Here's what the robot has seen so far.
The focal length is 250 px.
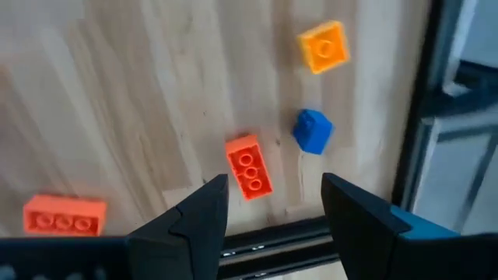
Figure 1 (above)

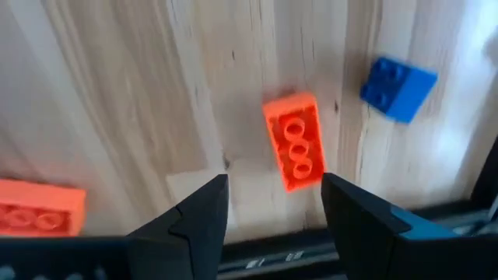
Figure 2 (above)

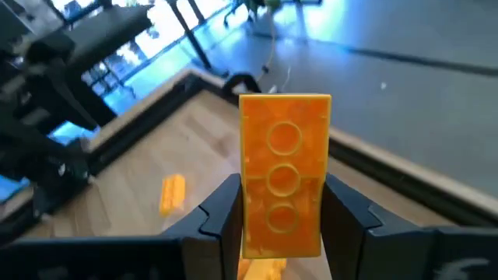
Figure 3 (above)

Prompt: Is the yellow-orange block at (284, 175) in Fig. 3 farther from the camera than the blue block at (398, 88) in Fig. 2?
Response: no

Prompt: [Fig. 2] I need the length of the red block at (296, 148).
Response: ~6.6 centimeters

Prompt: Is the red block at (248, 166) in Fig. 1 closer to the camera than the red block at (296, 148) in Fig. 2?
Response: no

